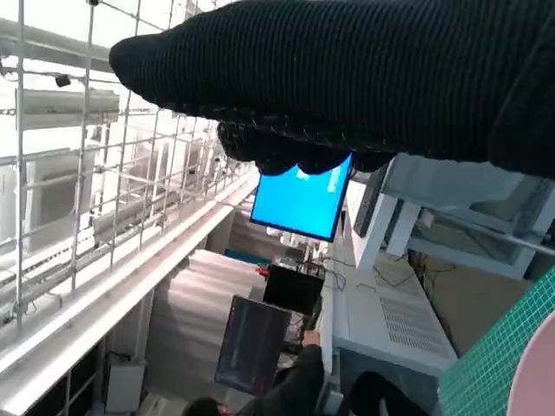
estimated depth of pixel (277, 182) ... 97.8 cm.
